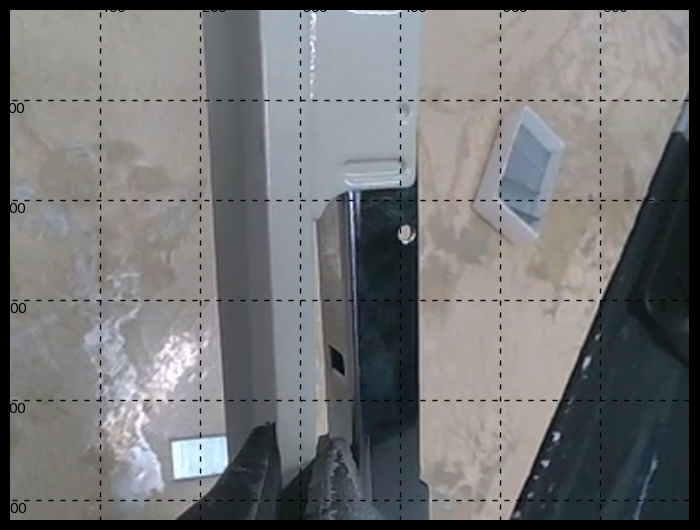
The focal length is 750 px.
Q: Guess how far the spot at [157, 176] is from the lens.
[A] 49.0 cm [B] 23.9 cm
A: B
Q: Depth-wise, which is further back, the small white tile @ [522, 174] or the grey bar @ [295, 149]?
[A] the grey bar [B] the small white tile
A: B
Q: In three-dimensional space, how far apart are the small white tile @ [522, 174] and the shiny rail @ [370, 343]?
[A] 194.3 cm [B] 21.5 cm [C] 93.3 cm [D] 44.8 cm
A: B
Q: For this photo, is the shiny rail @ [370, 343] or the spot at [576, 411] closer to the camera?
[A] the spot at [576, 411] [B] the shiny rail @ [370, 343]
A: B
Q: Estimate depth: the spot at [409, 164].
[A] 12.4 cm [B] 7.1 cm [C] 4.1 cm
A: A
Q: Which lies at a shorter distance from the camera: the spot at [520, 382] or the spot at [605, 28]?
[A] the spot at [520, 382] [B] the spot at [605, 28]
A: A
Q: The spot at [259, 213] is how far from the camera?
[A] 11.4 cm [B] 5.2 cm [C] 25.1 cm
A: A
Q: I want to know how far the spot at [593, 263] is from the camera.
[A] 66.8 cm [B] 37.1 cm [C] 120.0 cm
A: B
